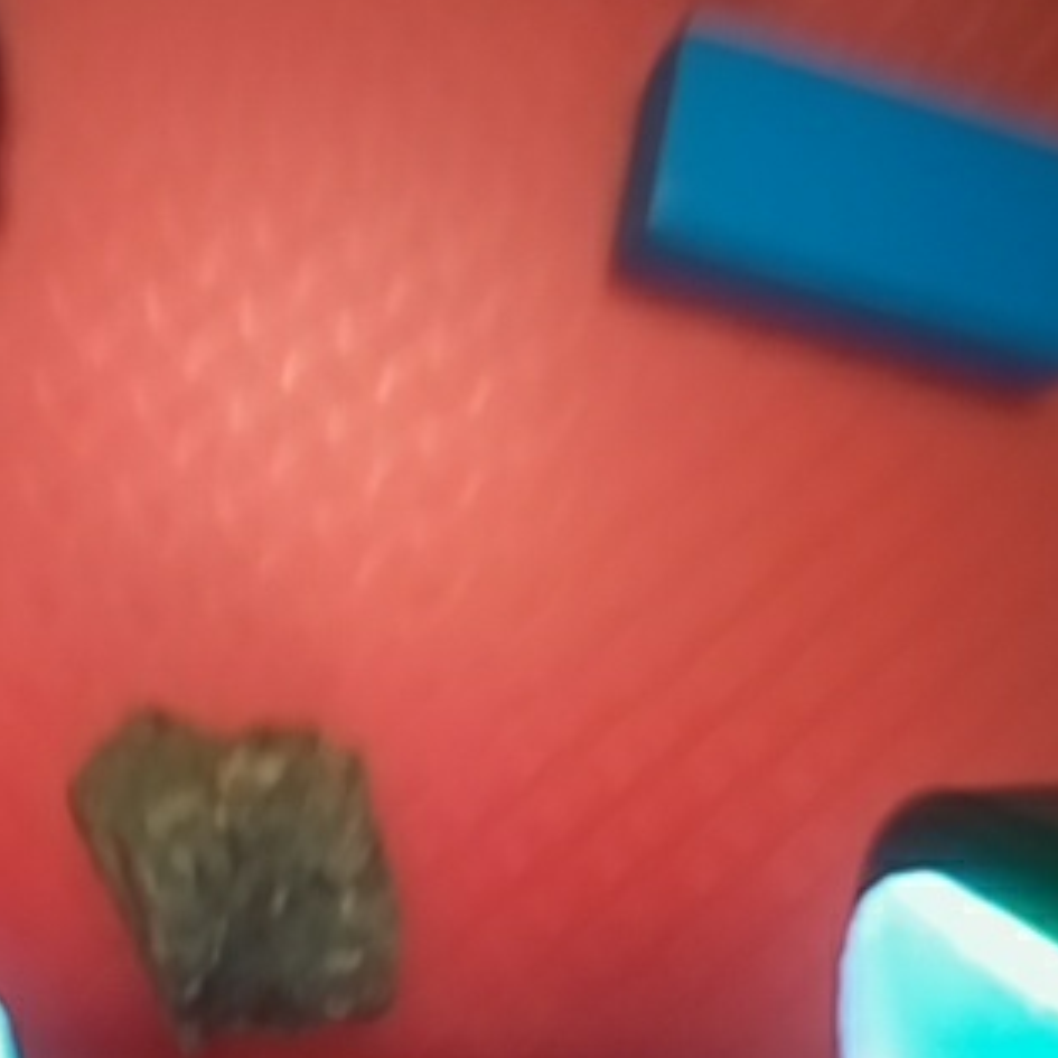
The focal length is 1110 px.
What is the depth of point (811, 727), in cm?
13.2
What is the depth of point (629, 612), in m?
0.13
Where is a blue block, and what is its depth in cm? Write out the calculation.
Location: (811, 193)
Edge pixels: (850, 330), (912, 97)
Apparent size = √((912 − 850)² + (330 − 97)²) = 241 px
True size ≈ 2.8 cm
Depth = focal length × true size / apparent size = 1110 × 2.8 / 241 = 12.9 cm
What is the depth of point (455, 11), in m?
0.14
